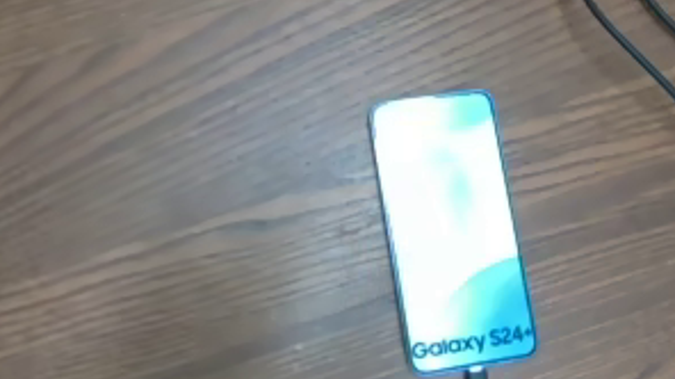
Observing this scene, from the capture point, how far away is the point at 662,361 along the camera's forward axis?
1.462 ft

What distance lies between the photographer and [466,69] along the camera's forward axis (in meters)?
0.456

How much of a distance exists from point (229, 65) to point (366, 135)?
0.093 metres

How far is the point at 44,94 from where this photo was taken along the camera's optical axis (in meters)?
0.434

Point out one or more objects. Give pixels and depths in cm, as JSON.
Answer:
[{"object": "phone", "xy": [450, 231], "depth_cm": 43.7}]

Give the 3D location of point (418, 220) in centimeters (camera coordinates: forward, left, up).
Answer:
(43.7, -4.7, -1.8)

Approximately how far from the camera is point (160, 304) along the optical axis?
0.426m

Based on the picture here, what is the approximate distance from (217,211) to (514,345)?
187 millimetres

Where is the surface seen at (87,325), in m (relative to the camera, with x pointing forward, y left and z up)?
(0.422, 0.140, -0.076)

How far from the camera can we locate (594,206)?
453 millimetres

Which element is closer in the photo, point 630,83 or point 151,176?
point 151,176

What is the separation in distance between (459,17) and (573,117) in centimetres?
9.5

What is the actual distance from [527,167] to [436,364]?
12.9 cm

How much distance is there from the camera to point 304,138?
443mm

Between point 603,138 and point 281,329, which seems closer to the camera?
point 281,329

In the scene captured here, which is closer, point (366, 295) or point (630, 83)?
point (366, 295)

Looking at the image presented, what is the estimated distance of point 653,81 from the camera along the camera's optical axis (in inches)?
18.38

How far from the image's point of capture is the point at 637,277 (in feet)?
1.477
